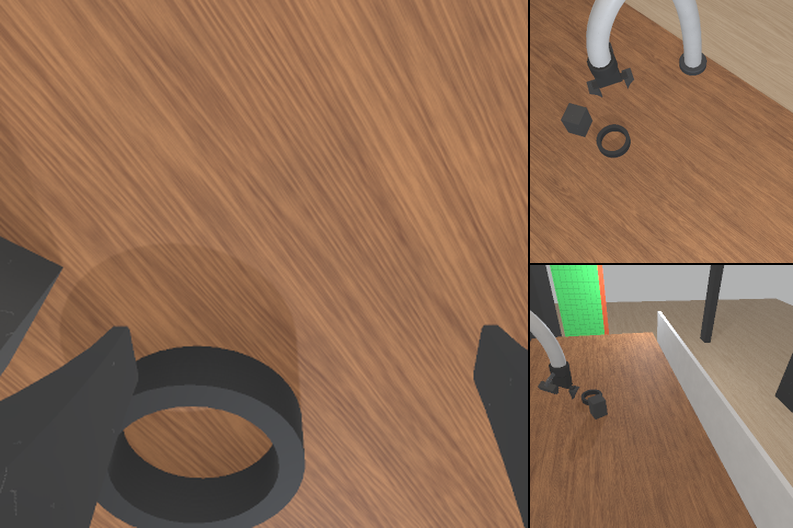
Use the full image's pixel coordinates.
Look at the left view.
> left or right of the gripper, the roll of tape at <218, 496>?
left
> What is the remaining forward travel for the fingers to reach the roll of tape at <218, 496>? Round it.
~3in
